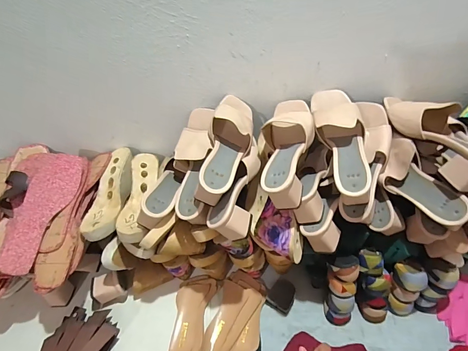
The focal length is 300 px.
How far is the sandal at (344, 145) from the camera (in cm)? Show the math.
Endpoints: (331, 89), (357, 204)
True size ≈ 22.1 cm
Size in the image = √((357 − 331)² + (204 − 89)²) = 118 px
Distance from the camera = focal length × true size / size in the image = 300 × 22.1 / 118 = 56.2 cm
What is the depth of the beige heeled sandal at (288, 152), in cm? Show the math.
Endpoints: (288, 100), (286, 209)
True size ≈ 19.9 cm
Size in the image = √((288 − 286)² + (209 − 100)²) = 109 px
Distance from the camera = focal length × true size / size in the image = 300 × 19.9 / 109 = 54.8 cm
